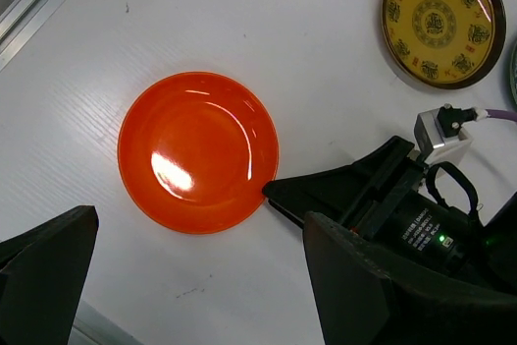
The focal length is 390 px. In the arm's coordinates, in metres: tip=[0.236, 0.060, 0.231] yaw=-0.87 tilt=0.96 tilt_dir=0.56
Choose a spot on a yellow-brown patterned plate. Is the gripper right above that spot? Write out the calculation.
Yellow-brown patterned plate: pixel (442, 19)
Spot straight below the gripper: (162, 206)
Gap right in the image: about 0.303 m
Gap up in the image: about 0.209 m
Image right, in the arm's axes = (cos(yaw), sin(yaw)) = (cos(-0.87), sin(-0.87)) = (0.645, -0.764)
Image up, in the arm's axes = (-sin(yaw), cos(yaw)) = (0.764, 0.645)
Move = gap right * image right + gap up * image up = 0.303 * (0.645, -0.764) + 0.209 * (0.764, 0.645) = (0.355, -0.097) m
Goal = tip + move = (0.236, 0.060) + (0.355, -0.097) = (0.591, -0.037) m
Length of the move = sqrt(0.355^2 + (-0.097)^2) = 0.368 m
Lined up (within 0.02 m)? 0.368 >= 0.02, so no
